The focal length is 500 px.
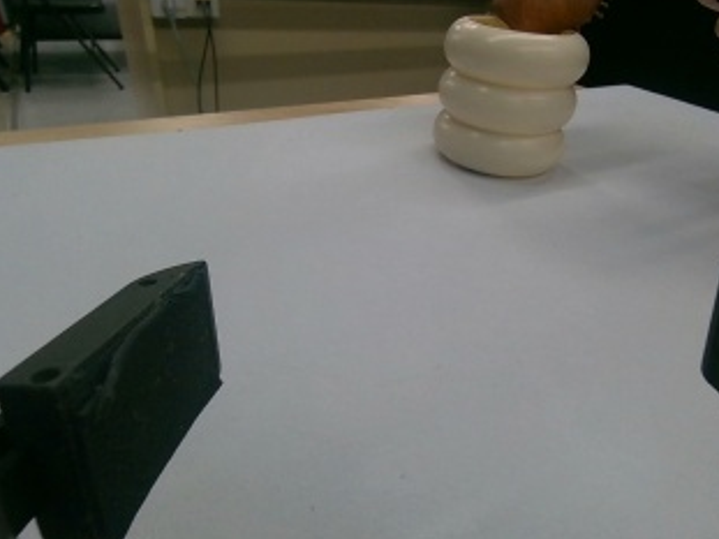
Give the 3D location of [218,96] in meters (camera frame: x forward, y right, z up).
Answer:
(1.533, -0.414, 0.514)

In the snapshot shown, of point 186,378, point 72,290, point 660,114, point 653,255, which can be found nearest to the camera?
point 186,378

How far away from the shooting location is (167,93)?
1482mm

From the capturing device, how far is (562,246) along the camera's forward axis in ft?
0.954

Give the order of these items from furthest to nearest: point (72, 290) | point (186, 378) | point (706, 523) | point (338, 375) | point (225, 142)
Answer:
1. point (225, 142)
2. point (72, 290)
3. point (338, 375)
4. point (706, 523)
5. point (186, 378)

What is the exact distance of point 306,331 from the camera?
22.1 centimetres

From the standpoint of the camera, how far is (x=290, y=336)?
0.715ft

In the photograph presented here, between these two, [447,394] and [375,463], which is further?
[447,394]

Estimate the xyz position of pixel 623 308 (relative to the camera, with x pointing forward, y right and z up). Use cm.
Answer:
(24.1, 13.3, -2.0)

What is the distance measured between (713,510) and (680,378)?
0.062 m

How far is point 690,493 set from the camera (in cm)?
15.8

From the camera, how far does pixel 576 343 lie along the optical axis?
0.717ft

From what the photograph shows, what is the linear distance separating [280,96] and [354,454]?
1572 millimetres

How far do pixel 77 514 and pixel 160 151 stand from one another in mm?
352

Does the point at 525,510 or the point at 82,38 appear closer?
the point at 525,510

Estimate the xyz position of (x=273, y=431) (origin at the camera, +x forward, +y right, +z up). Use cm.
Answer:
(17.8, -2.9, -5.7)

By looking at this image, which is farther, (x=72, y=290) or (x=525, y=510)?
(x=72, y=290)

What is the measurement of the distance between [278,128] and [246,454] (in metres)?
0.321

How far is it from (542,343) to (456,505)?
91 mm

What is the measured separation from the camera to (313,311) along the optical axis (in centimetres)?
23.3

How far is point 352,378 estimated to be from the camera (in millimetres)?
200

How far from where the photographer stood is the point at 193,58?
1.458 metres

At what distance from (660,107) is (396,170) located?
1.293 feet
